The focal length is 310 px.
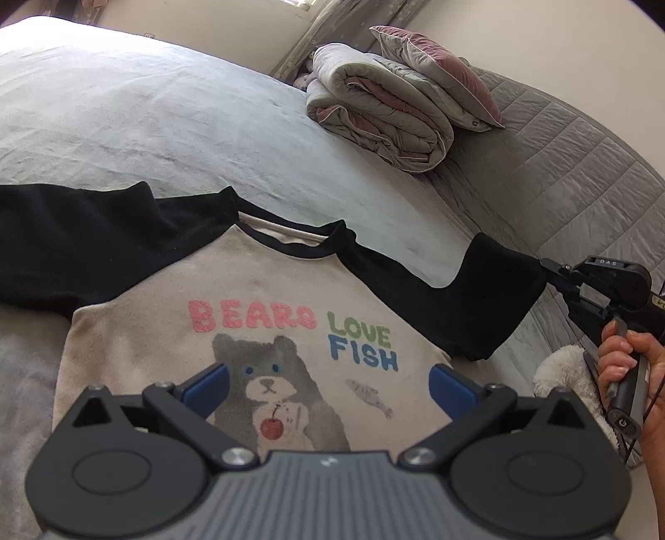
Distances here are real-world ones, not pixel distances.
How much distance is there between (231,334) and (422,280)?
320 millimetres

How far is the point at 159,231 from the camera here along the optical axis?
237 mm

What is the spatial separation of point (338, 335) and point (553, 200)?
880 millimetres

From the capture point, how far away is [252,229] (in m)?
0.31

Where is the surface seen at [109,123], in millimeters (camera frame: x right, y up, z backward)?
(-304, 235, -302)

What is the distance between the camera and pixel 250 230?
0.31 metres

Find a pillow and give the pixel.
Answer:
(437, 67)

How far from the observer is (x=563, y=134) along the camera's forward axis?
73.8cm

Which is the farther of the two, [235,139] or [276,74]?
[276,74]

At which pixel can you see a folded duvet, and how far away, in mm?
[374, 116], 869 mm

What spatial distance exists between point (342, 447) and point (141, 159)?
0.36 m

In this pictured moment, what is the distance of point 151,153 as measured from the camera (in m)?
0.31

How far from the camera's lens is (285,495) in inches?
1.86

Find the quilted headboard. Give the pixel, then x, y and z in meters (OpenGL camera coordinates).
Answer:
[582, 175], at (0.797, 0.368, -0.674)

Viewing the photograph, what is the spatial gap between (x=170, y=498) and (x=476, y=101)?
3.925 feet

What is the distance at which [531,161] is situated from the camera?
818mm

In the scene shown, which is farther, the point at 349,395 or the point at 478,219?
the point at 478,219

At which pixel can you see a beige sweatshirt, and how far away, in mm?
(233, 299), 242 mm

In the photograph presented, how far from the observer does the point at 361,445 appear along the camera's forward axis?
0.21 metres

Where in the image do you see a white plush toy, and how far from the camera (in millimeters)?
[570, 374], 464 millimeters

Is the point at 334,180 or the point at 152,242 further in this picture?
the point at 334,180

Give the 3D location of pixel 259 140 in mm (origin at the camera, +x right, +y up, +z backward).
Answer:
(-126, 279, -512)
